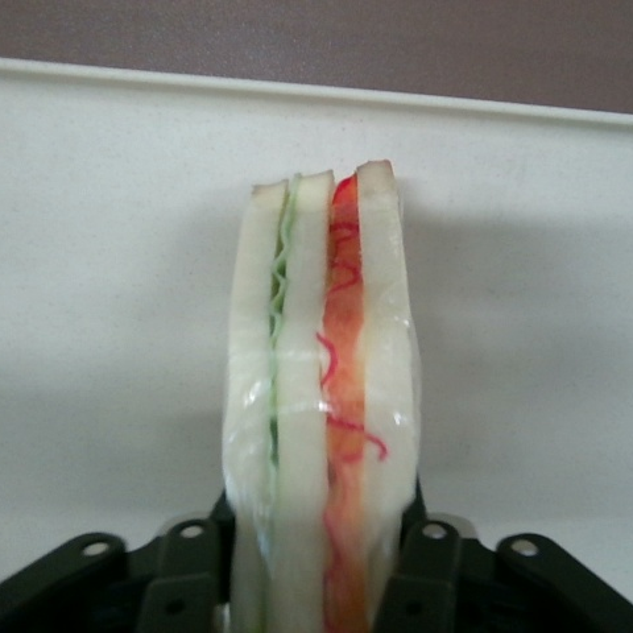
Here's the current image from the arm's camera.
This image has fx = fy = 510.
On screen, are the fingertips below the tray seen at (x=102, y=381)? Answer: yes
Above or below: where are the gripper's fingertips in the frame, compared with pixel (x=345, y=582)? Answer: above
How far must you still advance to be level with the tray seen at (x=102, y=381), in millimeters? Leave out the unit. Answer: 44
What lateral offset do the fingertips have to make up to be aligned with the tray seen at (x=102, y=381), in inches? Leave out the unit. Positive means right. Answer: -3.7
